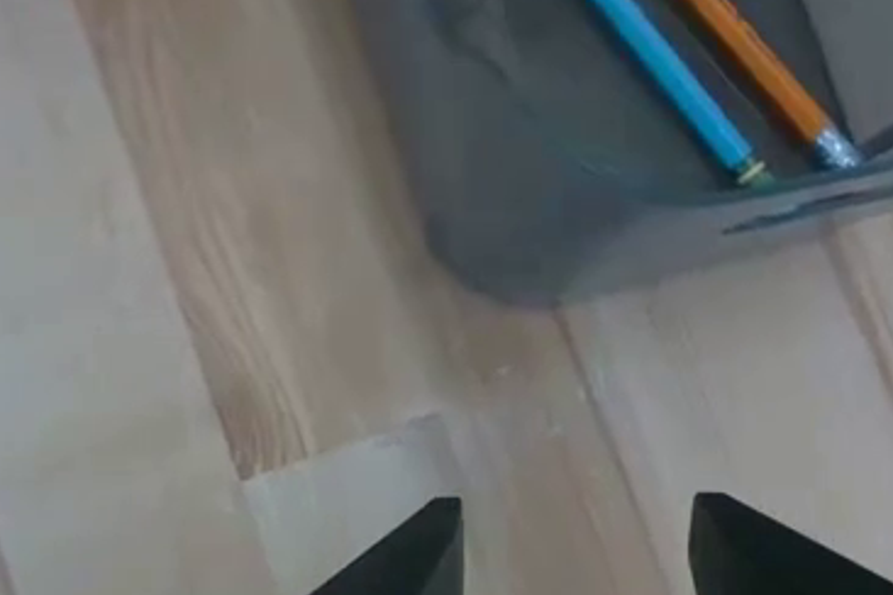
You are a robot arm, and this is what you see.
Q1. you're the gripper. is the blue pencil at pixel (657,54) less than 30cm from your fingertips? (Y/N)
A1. Y

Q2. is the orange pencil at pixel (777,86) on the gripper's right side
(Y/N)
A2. Y

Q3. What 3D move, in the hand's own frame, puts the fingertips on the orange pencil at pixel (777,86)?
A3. right 6.0cm, then up 5.7cm, then forward 12.7cm

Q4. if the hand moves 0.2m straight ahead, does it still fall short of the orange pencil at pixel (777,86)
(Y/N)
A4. N

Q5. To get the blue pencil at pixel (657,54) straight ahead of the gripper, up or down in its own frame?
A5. up

